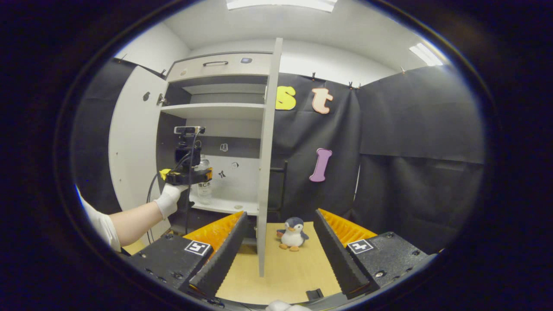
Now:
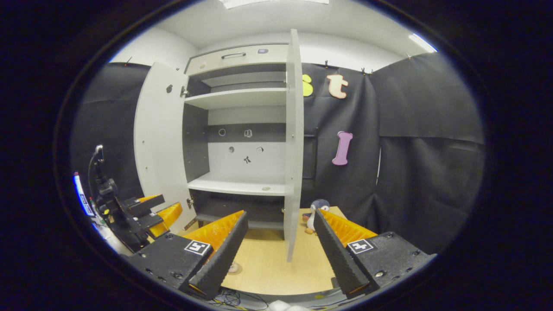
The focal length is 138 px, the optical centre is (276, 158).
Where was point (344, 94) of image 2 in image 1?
[327, 109]
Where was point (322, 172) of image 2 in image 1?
[298, 189]
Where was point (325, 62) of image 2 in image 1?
[313, 74]
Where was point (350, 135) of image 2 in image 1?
[329, 152]
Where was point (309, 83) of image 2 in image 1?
[293, 96]
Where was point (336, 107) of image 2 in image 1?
[318, 123]
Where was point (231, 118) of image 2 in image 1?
[207, 130]
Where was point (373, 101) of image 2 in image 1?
[357, 118]
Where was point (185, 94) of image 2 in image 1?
[163, 102]
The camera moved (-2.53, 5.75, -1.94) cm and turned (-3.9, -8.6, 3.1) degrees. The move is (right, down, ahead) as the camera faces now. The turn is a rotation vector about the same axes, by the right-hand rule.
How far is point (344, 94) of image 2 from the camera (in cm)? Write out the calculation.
In image 1: (327, 109)
Lens distortion: too large to triangulate
Depth by eye ~ 91.0 cm
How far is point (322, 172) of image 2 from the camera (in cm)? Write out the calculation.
In image 1: (298, 189)
Lens distortion: small
Corrected for the turn = (298, 189) rotated by (3.9, 8.6, -3.1) degrees = (321, 178)
Shift in y = 178 - 172 = 6 px, too small to triangulate
Depth by eye ~ 101.7 cm
